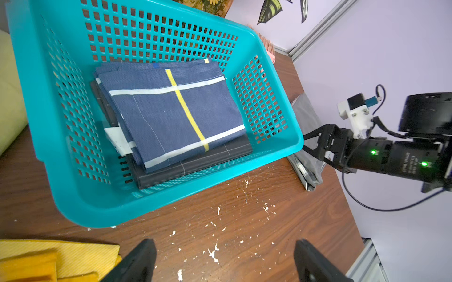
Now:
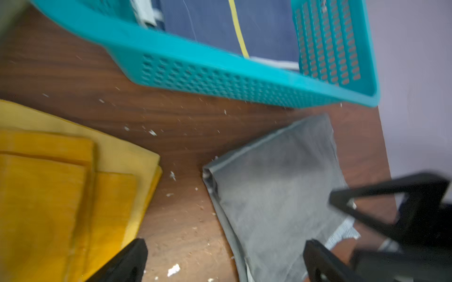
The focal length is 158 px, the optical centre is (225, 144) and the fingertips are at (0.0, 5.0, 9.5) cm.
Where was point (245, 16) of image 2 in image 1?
[196, 108]
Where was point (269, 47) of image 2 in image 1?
[219, 122]
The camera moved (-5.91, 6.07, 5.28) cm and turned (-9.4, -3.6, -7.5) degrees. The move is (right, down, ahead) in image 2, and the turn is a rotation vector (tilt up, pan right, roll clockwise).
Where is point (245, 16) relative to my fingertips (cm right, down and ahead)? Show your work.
In image 1: (196, 108)
Lens distortion: small, but non-square pixels can throw off triangulation
Depth by eye ≈ 23.3 cm
Right of the camera ≈ 2.9 cm
Down from the camera ≈ -17.8 cm
From the fingertips = (right, down, depth) - fingertips = (2.9, -17.8, 23.3) - (0.0, 5.0, 9.5) = (2.9, -22.8, 13.8) cm
Would closing now pinch that exact spot? no
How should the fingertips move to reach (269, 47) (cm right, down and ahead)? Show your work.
In image 1: (219, 122)
Lens distortion: small, but non-square pixels can throw off triangulation
Depth by eye ≈ 25.3 cm
Right of the camera ≈ 7.1 cm
Down from the camera ≈ -14.6 cm
From the fingertips = (right, down, depth) - fingertips = (7.1, -14.6, 25.3) - (0.0, 5.0, 9.5) = (7.1, -19.6, 15.8) cm
Would closing now pinch that exact spot? no
